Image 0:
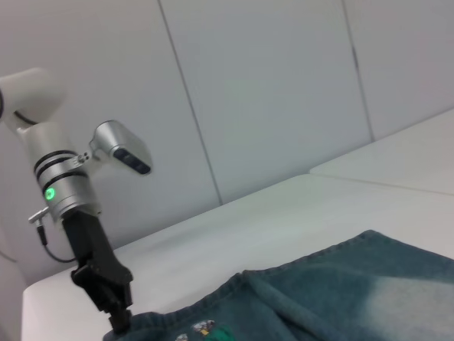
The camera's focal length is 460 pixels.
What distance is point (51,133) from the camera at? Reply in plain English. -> The distance from the camera to point (51,133) is 22.2in.
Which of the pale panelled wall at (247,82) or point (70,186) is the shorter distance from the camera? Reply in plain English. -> Comparing the pale panelled wall at (247,82) with point (70,186), the nearer to the camera is point (70,186).
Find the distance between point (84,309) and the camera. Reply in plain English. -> Seen from the camera, point (84,309) lies at a depth of 25.9in.
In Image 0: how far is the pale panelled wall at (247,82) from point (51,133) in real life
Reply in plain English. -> The real-world distance between point (51,133) and the pale panelled wall at (247,82) is approximately 18.9in.
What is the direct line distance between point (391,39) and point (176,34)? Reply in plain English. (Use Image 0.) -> The segment joining point (391,39) and point (176,34) has a length of 19.2in.
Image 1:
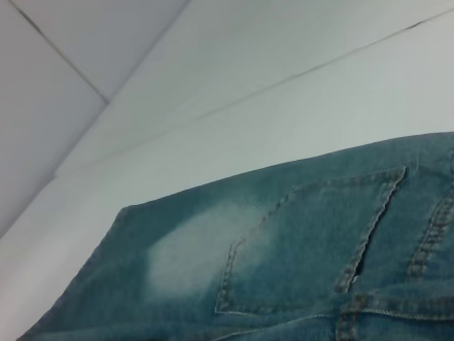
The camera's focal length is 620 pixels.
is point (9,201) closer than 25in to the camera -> No.
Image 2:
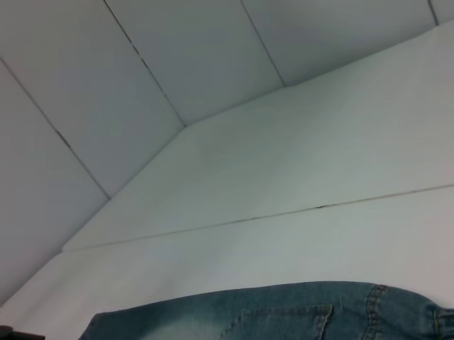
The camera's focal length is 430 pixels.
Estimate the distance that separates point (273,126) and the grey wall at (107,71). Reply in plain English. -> The segment joining point (273,126) and the grey wall at (107,71) has a length of 20.3in.
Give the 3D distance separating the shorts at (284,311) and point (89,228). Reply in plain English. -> distance from the shorts at (284,311) to point (89,228) is roughly 28.6in
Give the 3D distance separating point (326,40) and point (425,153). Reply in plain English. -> The estimated distance from point (425,153) to point (326,40) is 22.0in.
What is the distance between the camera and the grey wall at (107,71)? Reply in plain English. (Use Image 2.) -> The depth of the grey wall at (107,71) is 46.4in.
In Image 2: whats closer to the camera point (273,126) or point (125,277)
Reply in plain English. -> Checking point (273,126) against point (125,277), the one with less depth is point (125,277).
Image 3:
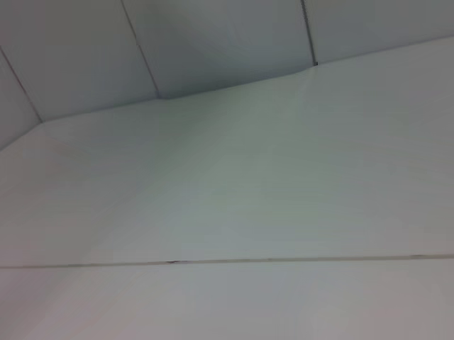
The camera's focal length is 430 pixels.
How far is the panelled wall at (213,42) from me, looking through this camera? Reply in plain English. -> The depth of the panelled wall at (213,42) is 36.6in.
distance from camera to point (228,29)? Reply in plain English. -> From where the picture was taken, point (228,29) is about 35.5in away.
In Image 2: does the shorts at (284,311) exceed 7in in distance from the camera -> Yes.
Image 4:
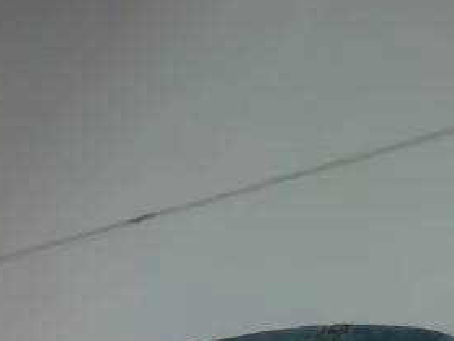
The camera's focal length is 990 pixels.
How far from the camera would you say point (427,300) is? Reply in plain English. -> From where the picture was taken, point (427,300) is about 14.4in away.
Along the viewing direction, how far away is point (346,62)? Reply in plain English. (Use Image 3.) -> Point (346,62) has a depth from the camera of 34.7in.
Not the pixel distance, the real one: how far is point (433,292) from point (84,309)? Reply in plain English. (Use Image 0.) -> Straight-line distance, point (433,292) to point (84,309): 18.0in.
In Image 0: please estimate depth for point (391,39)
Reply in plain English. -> Judging by eye, point (391,39) is 40.9in from the camera.
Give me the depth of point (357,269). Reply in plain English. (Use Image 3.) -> The distance between the lens and point (357,269) is 15.3in.
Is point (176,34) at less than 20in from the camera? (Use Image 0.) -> No.
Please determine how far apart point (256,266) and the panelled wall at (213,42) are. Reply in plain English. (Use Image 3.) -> From point (256,266) to the panelled wall at (213,42) it is 24.5in.
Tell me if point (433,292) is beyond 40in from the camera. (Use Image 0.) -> No.
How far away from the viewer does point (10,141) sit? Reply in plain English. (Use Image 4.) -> The depth of point (10,141) is 29.0in.
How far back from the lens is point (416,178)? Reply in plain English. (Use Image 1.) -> The camera is separated from point (416,178) by 15.3in.
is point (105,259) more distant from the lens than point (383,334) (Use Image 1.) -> Yes.
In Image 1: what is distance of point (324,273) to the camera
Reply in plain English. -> The camera's distance to point (324,273) comes out to 15.1in.
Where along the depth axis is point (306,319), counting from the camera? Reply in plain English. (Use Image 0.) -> The distance between the lens and point (306,319) is 16.7in.
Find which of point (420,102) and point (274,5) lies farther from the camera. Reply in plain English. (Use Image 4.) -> Between point (274,5) and point (420,102), the one that lies farther from the camera is point (274,5).
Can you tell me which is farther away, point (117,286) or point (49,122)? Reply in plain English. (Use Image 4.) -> Of the two, point (117,286) and point (49,122), the farther is point (49,122).
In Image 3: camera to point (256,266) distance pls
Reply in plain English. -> The camera sees point (256,266) at a depth of 17.1in.
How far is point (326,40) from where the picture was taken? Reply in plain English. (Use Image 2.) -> Point (326,40) is at a depth of 40.1in.
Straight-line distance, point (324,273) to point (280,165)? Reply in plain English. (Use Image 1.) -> Between point (324,273) and point (280,165), the distance is 6.3in.
